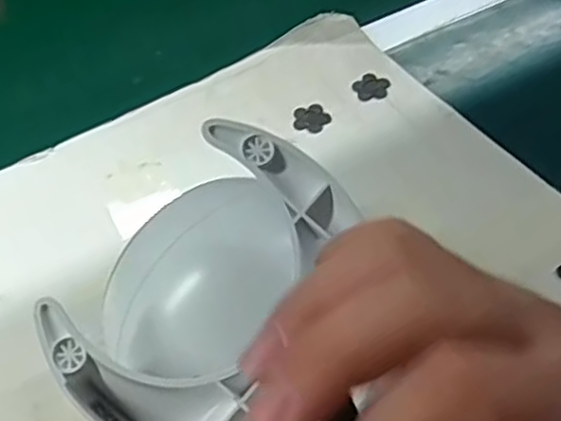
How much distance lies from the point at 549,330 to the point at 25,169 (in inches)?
16.07

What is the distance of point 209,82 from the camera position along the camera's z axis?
523 mm

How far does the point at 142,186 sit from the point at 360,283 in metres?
0.327

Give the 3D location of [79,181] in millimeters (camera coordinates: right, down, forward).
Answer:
(-136, -20, 469)

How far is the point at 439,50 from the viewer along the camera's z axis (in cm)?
52.7

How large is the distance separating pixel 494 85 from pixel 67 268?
31.2cm

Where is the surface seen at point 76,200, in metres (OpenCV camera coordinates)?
(-0.135, -0.007, 0.460)

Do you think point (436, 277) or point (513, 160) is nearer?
point (436, 277)

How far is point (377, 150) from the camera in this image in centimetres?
46.6

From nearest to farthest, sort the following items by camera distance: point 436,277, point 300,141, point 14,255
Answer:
point 436,277 < point 14,255 < point 300,141

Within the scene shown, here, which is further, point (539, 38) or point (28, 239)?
point (539, 38)

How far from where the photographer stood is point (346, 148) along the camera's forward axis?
470mm

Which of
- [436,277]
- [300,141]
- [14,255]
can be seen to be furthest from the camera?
[300,141]

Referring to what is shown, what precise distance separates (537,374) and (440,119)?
340mm

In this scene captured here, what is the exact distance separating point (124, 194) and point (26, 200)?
0.068 metres

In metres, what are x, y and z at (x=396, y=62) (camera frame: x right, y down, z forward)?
(0.087, -0.112, 0.518)

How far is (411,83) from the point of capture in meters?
0.497

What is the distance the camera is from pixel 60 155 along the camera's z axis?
0.487 m

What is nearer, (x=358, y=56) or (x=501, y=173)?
(x=501, y=173)

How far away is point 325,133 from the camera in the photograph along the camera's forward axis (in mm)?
480

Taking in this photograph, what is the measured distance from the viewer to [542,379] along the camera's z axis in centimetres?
14.7

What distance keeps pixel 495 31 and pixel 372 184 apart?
18.2 cm

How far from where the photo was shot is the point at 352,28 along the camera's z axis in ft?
1.747
